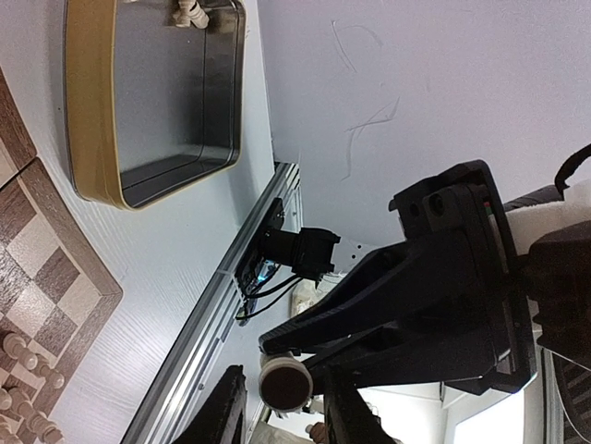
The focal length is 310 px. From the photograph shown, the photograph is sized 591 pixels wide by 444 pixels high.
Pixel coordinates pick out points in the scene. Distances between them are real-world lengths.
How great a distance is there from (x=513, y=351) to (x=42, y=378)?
0.918 ft

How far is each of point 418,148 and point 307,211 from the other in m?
0.307

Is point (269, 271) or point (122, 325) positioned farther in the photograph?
point (269, 271)

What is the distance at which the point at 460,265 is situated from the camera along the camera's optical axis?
9.9 cm

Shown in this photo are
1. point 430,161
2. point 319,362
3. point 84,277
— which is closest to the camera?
point 319,362

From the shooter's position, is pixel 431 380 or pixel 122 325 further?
pixel 122 325

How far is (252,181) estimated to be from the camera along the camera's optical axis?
536 mm

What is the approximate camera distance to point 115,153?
17.5cm

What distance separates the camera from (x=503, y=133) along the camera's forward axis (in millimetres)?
465

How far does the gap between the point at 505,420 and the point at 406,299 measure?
12.654 feet

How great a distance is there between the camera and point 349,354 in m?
0.120

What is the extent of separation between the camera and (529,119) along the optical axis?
42.7 centimetres

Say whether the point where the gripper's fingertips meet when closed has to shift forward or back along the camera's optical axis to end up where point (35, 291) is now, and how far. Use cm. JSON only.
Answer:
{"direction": "forward", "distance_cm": 6.3}

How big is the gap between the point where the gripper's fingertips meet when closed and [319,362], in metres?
0.027

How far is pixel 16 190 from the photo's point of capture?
0.136 meters

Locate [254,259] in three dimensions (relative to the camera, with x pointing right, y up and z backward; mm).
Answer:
(-56, -74, -540)

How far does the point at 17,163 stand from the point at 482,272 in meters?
0.234

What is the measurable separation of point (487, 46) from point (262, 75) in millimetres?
375

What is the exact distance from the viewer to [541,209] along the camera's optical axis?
9.5 cm

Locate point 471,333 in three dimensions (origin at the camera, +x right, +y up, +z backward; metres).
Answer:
(0.066, -0.041, -0.094)

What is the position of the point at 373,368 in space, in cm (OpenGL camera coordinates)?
(2.9, -5.1, -9.5)

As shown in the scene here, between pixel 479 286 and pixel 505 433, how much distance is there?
379.6 centimetres

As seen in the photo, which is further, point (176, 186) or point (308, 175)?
point (308, 175)

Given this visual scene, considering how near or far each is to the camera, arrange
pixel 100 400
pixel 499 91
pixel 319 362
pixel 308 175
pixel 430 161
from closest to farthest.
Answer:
1. pixel 319 362
2. pixel 100 400
3. pixel 499 91
4. pixel 430 161
5. pixel 308 175

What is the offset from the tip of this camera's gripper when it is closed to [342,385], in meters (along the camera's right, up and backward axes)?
(0.016, 0.006, 0.015)

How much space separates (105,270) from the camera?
0.221 meters

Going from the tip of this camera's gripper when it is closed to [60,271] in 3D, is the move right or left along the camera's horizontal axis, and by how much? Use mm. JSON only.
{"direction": "left", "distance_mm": 156}
